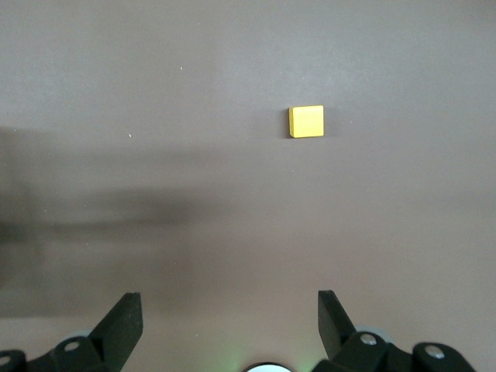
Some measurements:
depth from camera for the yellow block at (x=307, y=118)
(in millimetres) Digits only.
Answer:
487
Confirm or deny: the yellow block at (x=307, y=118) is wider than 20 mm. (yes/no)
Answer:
yes
